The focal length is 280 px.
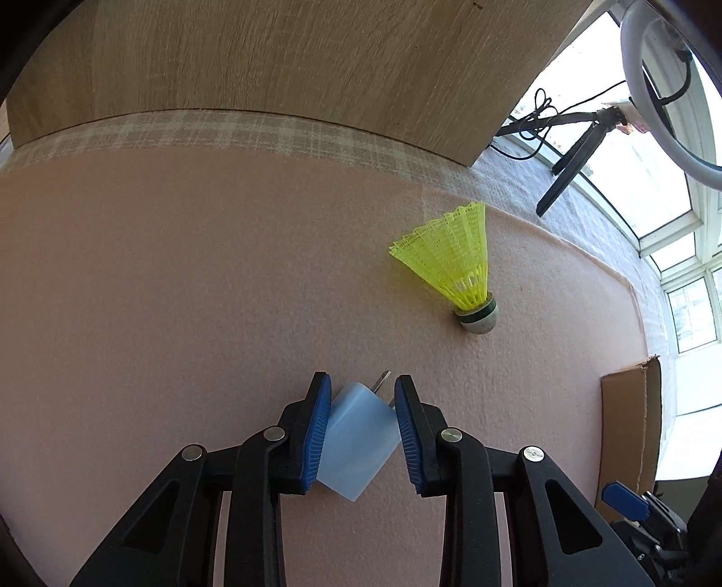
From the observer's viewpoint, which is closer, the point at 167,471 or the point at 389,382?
the point at 167,471

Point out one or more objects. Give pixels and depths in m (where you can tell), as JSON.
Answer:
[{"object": "white plug adapter", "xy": [359, 445], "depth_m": 0.103}, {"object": "yellow shuttlecock", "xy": [454, 264]}, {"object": "wooden board", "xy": [271, 63]}]

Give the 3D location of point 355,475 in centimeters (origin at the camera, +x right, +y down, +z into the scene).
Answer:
(-0.3, 6.8, 9.8)

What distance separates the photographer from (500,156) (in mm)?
273

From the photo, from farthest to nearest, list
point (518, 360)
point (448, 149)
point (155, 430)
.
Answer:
point (448, 149)
point (518, 360)
point (155, 430)

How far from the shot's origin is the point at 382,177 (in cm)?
17.8

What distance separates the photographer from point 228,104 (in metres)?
0.147

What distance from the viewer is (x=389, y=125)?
0.615 ft

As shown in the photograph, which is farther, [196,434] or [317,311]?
[317,311]

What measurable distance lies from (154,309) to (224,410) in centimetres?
5.7

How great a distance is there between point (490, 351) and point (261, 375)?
137 mm

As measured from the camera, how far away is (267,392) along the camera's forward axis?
11.3 centimetres

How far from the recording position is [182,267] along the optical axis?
0.114 meters

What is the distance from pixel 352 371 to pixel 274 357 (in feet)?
0.122

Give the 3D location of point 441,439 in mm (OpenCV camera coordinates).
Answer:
(23, 39, 73)

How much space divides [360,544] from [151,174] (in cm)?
23.8

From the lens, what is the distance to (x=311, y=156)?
6.41 inches

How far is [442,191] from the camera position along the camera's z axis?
0.648 ft
